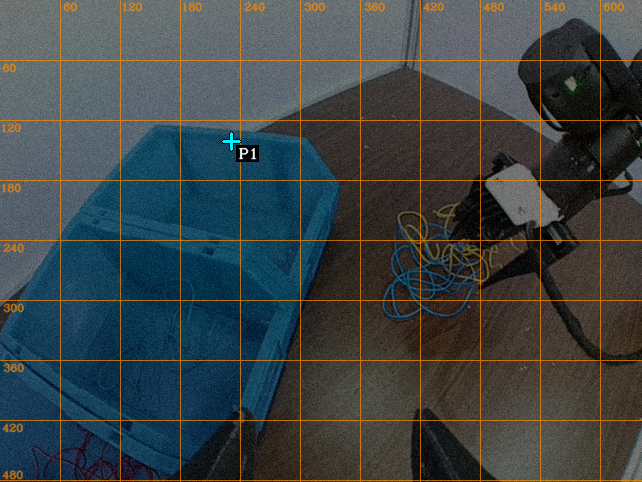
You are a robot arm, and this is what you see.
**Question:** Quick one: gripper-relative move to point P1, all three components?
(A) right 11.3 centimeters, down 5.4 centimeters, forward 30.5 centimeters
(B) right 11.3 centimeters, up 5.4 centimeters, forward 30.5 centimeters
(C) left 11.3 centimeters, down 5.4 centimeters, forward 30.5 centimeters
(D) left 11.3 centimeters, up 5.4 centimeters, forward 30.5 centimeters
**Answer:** (D)

